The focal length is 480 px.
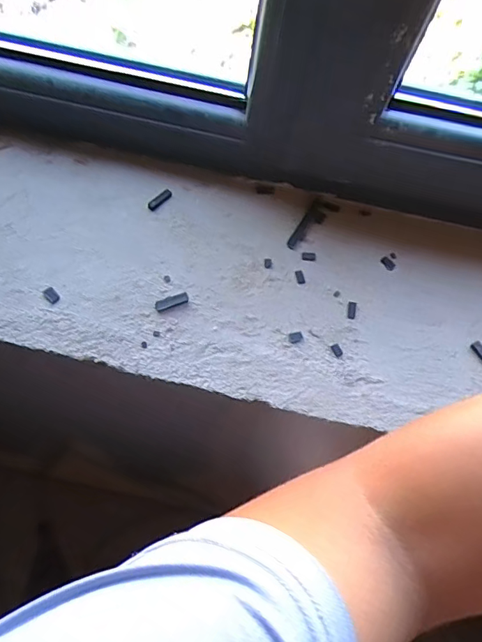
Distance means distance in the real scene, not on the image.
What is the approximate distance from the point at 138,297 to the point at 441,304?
289mm

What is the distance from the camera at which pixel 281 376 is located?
16.70 inches

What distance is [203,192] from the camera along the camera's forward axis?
1.626 feet

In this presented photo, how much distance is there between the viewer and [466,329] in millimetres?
466

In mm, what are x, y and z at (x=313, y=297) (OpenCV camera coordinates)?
(69, -23, 463)

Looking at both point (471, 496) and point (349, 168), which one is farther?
point (349, 168)

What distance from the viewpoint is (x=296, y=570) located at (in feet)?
0.57

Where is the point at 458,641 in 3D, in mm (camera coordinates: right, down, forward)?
(848, 1253, 1900)

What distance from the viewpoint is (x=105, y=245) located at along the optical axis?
1.486 ft

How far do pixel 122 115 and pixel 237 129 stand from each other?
11.4cm

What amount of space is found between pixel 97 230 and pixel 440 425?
13.93 inches

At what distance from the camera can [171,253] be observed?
0.46 metres

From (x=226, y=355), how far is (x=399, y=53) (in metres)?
0.27

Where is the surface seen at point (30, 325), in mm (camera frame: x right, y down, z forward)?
(-182, 4, 408)

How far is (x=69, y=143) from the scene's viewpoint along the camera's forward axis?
493 millimetres

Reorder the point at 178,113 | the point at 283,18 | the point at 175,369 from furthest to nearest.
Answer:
the point at 178,113
the point at 175,369
the point at 283,18

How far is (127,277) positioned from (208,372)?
117 millimetres

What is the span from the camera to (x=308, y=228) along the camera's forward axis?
0.49m

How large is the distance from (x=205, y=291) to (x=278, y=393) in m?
0.12

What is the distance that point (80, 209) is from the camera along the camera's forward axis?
1.514ft

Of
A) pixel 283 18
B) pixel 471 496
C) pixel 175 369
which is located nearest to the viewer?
pixel 471 496

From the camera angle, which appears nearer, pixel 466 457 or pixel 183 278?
pixel 466 457

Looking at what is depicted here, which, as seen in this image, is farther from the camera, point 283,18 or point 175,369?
point 175,369
